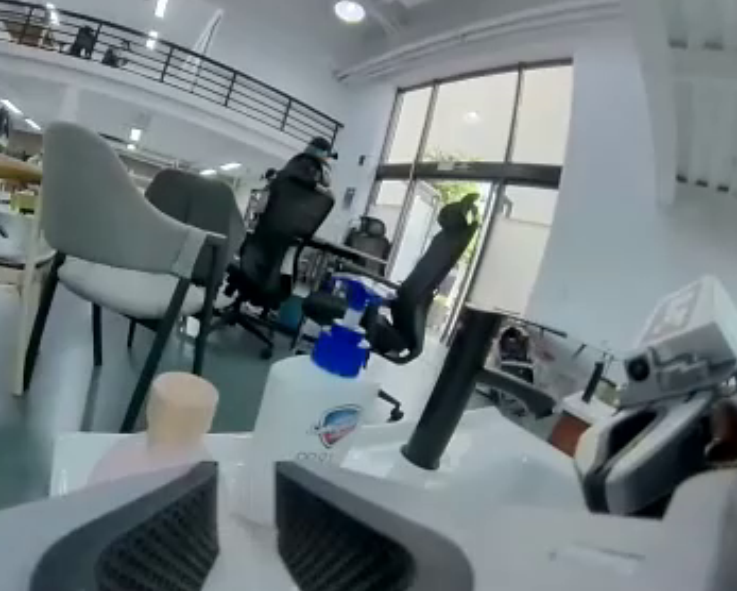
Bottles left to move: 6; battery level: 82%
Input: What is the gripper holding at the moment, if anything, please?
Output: Nothing, as far as visible
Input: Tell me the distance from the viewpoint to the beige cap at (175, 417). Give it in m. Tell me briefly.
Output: Depth: 0.11 m.
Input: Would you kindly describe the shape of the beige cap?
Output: Roughly cylindrical
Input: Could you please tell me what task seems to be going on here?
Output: Possibly reaching for a bottle
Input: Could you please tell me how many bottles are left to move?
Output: There are 6 bottles left to move.
